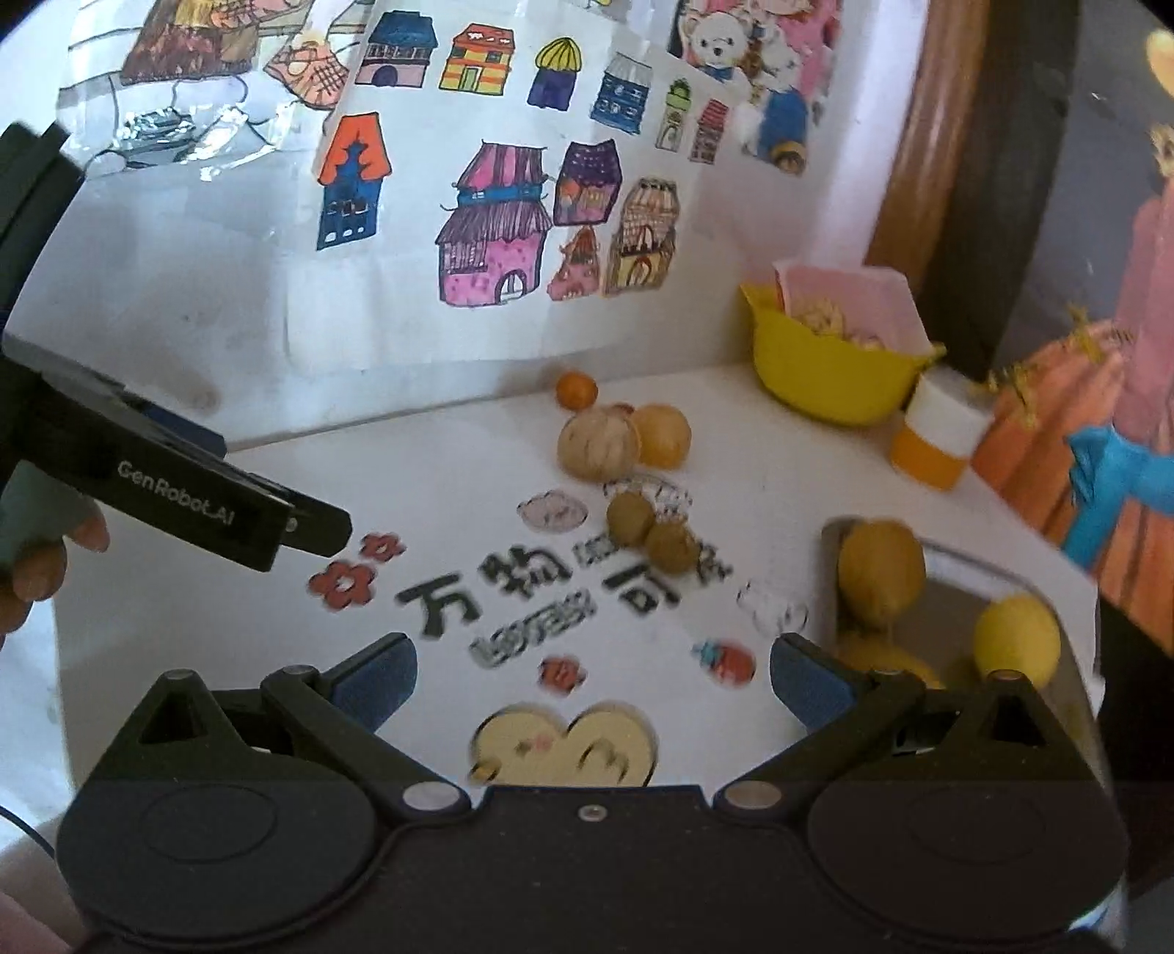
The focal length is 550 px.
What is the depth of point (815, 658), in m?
0.103
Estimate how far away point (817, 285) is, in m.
0.478
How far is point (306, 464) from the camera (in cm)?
29.5
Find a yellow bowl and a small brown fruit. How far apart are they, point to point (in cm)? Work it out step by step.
Yellow bowl: pixel (841, 382), depth ≈ 46.4 cm
Small brown fruit: pixel (629, 514), depth ≈ 29.5 cm
Gap across the image ≈ 24.2 cm
Depth gap = 46.4 − 29.5 = 16.9 cm
Distance = √(gap across the image² + depth gap²) = √(24.2² + 16.9²) = 29.5 cm
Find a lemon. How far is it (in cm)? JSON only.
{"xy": [1017, 630], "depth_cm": 23.0}
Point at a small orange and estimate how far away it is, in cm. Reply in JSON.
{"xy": [577, 389], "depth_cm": 41.0}
